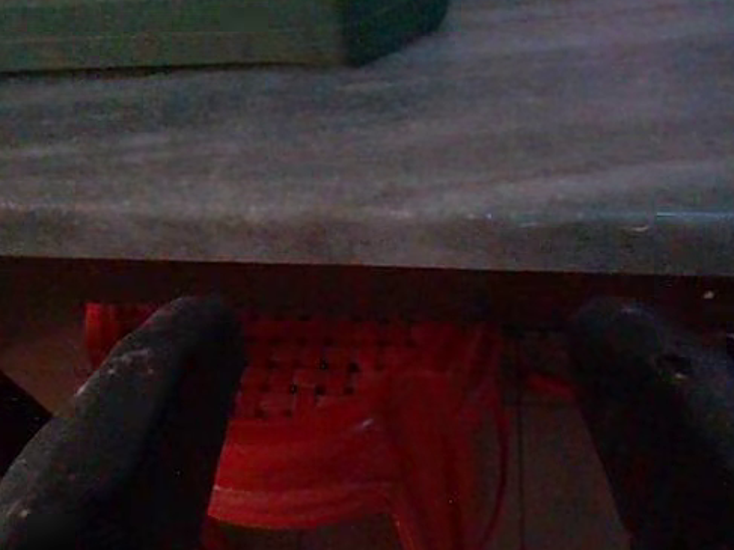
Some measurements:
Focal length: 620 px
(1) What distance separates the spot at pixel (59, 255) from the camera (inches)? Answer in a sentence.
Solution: The camera sees the spot at pixel (59, 255) at a depth of 5.5 in.
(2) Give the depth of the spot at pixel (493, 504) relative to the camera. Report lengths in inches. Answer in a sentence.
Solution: The spot at pixel (493, 504) lies at roughly 28.9 in from the camera.
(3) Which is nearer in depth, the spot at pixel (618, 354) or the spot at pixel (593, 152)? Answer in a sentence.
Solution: Between the spot at pixel (593, 152) and the spot at pixel (618, 354), the nearer to the camera turns out to be the spot at pixel (618, 354).
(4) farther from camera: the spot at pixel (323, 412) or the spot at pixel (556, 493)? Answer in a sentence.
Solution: Between the spot at pixel (323, 412) and the spot at pixel (556, 493), the one lying at greater depth is the spot at pixel (556, 493).
